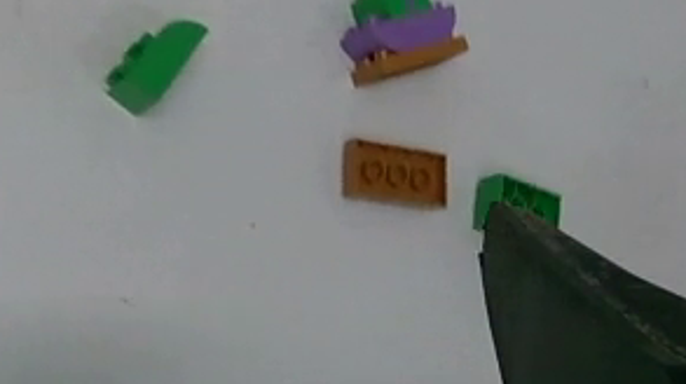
For it to be horizontally centred in the picture, the green sloped brick seen at (x=155, y=66) would have to travel to the right.
The green sloped brick seen at (x=155, y=66) lies, in relation to the flat brown brick seen at (x=392, y=174), on the left side of it in the image.
Vertical direction in the photo, the green sloped brick seen at (x=155, y=66) to the flat brown brick seen at (x=392, y=174): down.
